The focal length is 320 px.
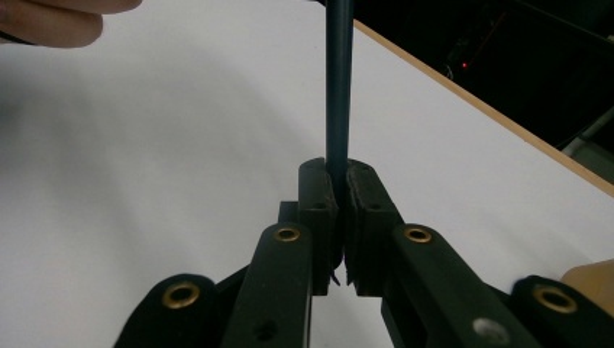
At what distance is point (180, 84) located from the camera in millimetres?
259

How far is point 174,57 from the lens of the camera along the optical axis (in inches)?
11.31

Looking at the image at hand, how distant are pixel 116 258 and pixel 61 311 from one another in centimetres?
2.7

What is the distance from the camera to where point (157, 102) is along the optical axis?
0.235m

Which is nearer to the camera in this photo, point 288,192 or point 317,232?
point 317,232

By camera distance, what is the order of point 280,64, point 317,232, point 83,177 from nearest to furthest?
1. point 317,232
2. point 83,177
3. point 280,64

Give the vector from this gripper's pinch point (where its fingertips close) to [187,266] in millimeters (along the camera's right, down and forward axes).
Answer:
(-66, 38, 40)

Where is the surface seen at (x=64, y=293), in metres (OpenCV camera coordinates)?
(-0.101, 0.050, 0.130)

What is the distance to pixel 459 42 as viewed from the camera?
1753mm

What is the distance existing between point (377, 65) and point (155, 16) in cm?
26.5

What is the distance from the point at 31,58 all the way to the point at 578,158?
5.753 feet

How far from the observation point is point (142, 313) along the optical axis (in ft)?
0.167

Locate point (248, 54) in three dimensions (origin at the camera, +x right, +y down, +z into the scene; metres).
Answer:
(-0.061, -0.126, 0.331)

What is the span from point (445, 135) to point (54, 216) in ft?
1.041

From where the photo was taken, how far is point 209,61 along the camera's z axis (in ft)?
0.980

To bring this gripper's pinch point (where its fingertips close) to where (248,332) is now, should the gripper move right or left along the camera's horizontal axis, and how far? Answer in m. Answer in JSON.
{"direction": "left", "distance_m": 0.017}

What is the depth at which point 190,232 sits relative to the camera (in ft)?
0.541

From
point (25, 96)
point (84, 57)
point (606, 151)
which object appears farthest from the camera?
point (606, 151)

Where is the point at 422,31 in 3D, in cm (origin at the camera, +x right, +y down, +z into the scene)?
(50.7, -62.5, 137.2)

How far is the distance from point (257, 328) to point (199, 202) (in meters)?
0.145

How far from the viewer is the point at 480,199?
0.837 feet

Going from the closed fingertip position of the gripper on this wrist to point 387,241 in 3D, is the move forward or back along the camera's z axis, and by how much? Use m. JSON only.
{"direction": "back", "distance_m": 0.038}

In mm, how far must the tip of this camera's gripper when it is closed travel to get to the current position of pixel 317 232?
36

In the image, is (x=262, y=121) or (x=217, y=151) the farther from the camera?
(x=262, y=121)

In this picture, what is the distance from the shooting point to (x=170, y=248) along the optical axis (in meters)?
0.156

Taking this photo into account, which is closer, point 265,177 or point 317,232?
point 317,232

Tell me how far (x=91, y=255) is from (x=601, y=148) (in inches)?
67.84
